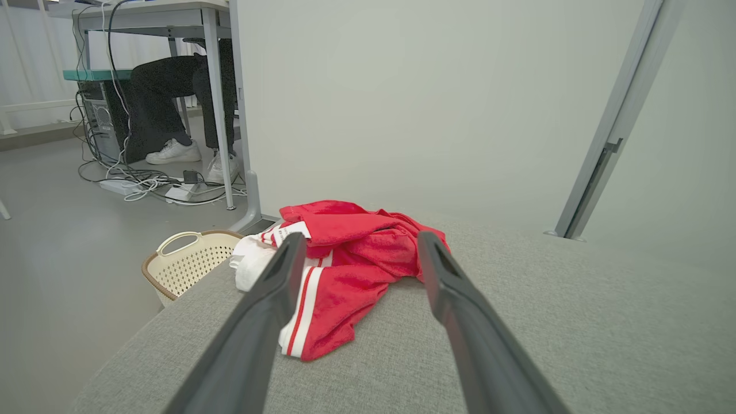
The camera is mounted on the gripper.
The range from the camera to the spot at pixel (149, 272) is 0.66m.
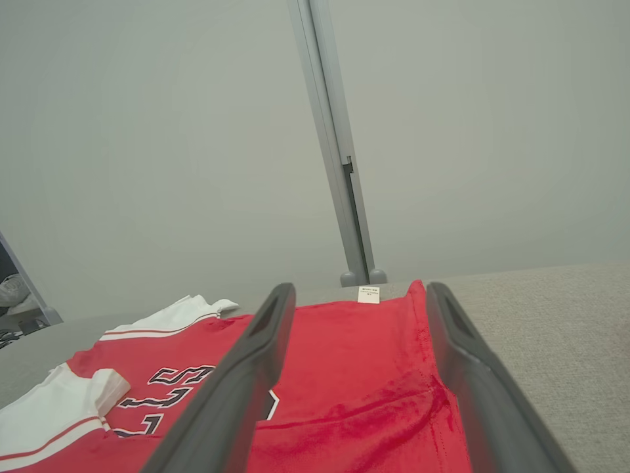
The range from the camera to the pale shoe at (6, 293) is 1.57m.
